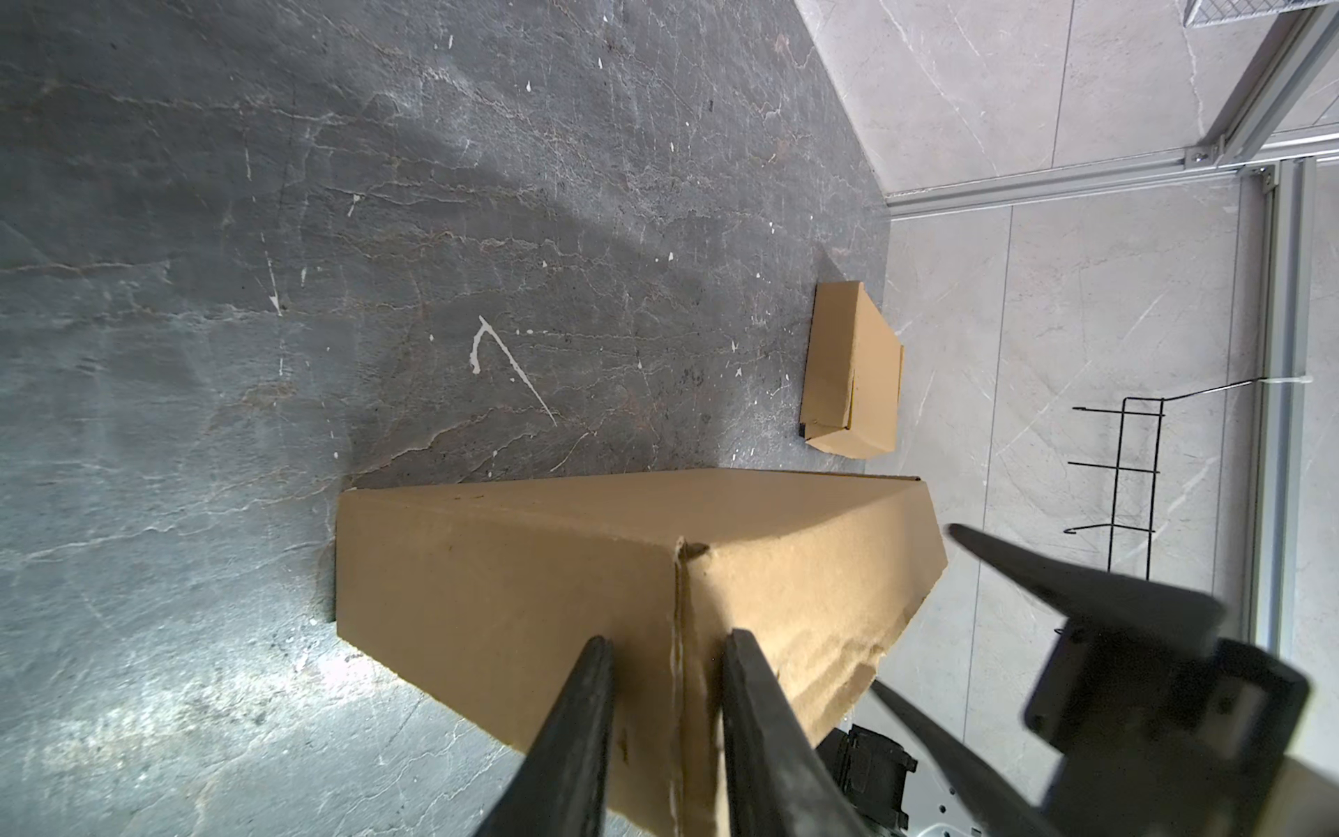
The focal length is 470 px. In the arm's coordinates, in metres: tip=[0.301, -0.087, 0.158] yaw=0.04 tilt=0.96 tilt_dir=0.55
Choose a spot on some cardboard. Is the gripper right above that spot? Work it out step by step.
Cardboard: at (481, 577)
Spot straight below the gripper: (366, 518)
Gap right in the picture ≈ -0.009 m (as if seen from straight overhead; perspective puts the point's pixel right of the landing spot)
Gap up in the picture ≈ 0.006 m (as if seen from straight overhead; perspective puts the point's pixel below the landing spot)
Picture right, in the arm's axes = (cos(yaw), sin(yaw)) = (cos(0.04), sin(0.04)) = (0.999, 0.040)
Picture up, in the arm's axes = (-sin(yaw), cos(yaw)) = (-0.040, 0.999)
Move = gap right * picture right + gap up * picture up = -0.009 * (0.999, 0.040) + 0.006 * (-0.040, 0.999) = (-0.009, 0.006) m
New position = tip + move = (0.301, -0.087) + (-0.009, 0.006) = (0.292, -0.081) m
Length of the move = sqrt((-0.009)^2 + 0.006^2) = 0.011 m
Lined up (within 0.02 m)? 0.011 < 0.02, so yes
